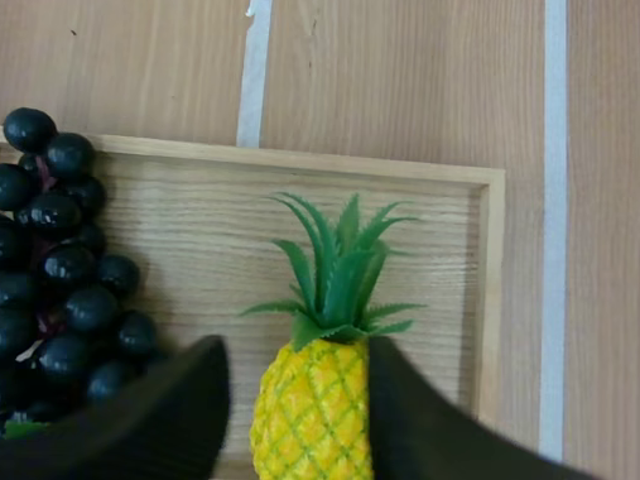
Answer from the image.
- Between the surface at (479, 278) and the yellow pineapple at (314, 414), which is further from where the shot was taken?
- the surface at (479, 278)
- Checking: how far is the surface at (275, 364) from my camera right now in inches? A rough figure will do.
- 8 in
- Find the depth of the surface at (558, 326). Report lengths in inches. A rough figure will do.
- 10 in
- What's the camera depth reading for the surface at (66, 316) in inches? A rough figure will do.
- 8 in
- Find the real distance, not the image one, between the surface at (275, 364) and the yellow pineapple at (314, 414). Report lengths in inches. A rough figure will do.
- 1 in
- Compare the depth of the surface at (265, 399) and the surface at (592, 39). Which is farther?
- the surface at (592, 39)
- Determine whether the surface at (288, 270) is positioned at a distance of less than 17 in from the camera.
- yep
